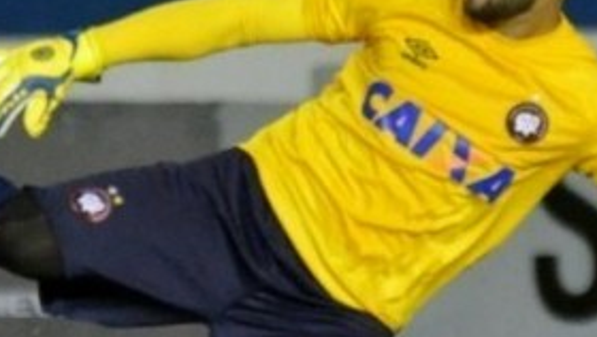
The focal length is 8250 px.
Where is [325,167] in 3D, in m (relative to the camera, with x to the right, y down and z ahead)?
(0.06, 0.00, 17.55)

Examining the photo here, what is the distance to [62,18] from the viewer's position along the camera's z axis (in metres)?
48.8

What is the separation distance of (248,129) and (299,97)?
6.23m

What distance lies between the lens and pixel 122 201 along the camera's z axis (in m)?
17.5

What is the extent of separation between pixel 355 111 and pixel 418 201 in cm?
29

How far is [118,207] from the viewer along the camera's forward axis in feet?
57.3

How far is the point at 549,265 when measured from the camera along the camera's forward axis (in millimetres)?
39368

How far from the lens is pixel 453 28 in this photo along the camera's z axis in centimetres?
1766

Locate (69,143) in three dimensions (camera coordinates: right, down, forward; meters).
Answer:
(-1.10, -0.12, 39.45)

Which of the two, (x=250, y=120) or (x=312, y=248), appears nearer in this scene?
(x=312, y=248)

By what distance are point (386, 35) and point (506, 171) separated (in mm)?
399

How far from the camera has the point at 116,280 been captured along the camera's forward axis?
17.4 meters

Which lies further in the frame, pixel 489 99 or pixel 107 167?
pixel 107 167

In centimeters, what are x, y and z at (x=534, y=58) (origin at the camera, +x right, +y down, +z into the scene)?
(50, -23, 1764)

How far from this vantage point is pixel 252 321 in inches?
684

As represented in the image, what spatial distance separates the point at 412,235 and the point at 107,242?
0.66m

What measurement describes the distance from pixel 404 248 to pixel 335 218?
16 centimetres

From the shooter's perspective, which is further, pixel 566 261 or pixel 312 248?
pixel 566 261

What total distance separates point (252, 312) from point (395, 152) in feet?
1.49

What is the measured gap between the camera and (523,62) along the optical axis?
17.6 meters

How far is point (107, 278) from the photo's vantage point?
17.4 m
